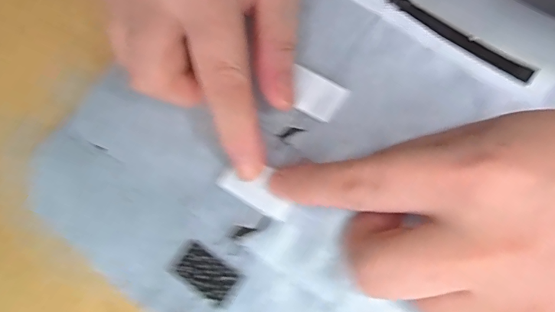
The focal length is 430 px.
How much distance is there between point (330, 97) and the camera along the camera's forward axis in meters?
0.196

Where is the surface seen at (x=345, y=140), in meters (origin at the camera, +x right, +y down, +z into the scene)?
(0.031, -0.007, 0.195)

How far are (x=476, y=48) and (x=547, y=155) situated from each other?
90 millimetres

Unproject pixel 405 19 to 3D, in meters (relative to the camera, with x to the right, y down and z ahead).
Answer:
(0.063, -0.068, 0.209)

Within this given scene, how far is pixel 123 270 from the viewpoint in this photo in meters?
0.190

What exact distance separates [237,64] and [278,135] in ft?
0.132

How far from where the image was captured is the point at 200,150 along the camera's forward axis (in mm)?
204

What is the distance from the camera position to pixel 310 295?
7.07 inches

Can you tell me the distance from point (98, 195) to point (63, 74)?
0.067 metres

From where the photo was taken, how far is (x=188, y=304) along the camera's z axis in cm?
18.3

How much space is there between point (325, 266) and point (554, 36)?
15.5 cm

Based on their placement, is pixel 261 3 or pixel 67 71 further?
pixel 67 71

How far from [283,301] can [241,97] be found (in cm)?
8.6

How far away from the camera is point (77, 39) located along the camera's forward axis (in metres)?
0.224

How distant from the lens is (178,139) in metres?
0.206

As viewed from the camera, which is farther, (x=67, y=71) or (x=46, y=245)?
(x=67, y=71)

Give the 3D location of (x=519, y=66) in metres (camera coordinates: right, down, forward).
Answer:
(0.115, -0.042, 0.198)

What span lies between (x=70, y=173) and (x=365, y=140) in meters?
0.135

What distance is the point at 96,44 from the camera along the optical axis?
0.728 ft

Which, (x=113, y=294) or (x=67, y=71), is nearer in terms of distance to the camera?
(x=113, y=294)

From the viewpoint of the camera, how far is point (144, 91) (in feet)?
0.603
